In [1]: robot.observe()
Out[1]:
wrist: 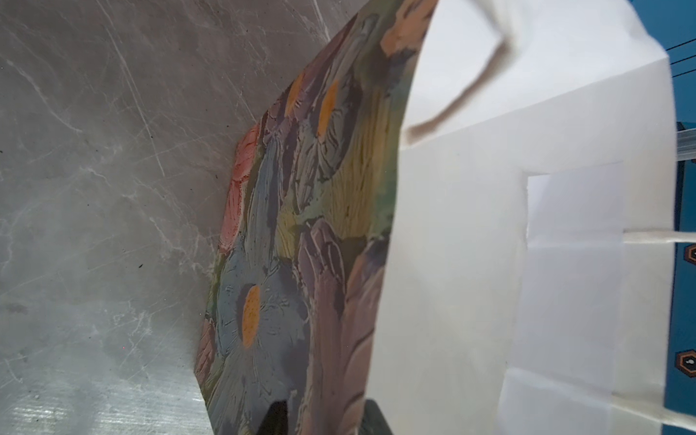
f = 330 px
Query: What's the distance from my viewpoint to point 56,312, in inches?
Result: Roughly 9.3 inches
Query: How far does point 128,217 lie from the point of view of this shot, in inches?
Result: Roughly 10.4 inches
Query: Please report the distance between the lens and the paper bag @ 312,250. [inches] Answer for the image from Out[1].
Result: Roughly 4.9 inches
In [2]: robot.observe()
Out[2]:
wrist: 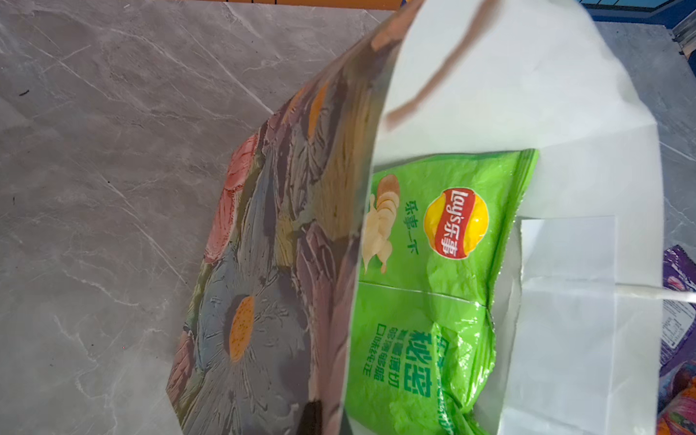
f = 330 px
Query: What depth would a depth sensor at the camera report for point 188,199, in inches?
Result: Roughly 14.6 inches
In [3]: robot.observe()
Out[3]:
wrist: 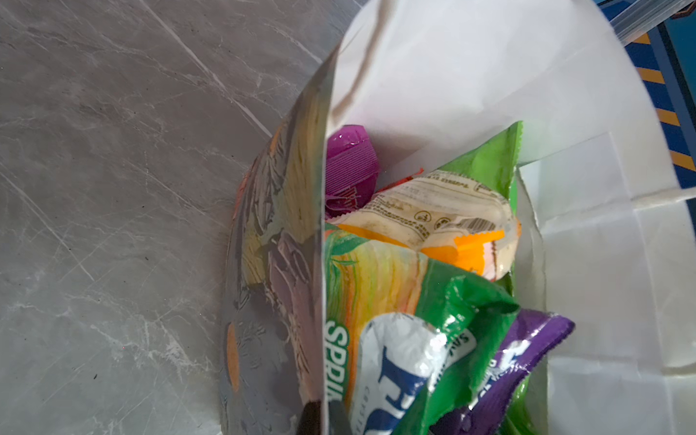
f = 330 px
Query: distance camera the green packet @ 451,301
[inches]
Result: Roughly 4.1 inches
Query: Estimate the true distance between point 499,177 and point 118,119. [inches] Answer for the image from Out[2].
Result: Roughly 16.6 inches
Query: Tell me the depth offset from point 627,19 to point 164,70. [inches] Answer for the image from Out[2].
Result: Roughly -9.5 inches
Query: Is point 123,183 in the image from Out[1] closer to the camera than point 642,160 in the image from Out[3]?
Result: No
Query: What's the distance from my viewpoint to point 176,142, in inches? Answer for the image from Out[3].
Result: Roughly 13.1 inches
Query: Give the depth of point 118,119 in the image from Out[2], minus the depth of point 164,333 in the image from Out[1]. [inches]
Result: 4.3 inches
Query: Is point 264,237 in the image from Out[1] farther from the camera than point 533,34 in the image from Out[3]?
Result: Yes
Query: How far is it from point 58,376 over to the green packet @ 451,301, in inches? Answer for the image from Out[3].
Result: Roughly 12.5 inches
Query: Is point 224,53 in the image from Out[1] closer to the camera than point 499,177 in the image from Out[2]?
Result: No
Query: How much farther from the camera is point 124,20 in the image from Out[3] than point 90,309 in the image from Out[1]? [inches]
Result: 3.9 inches
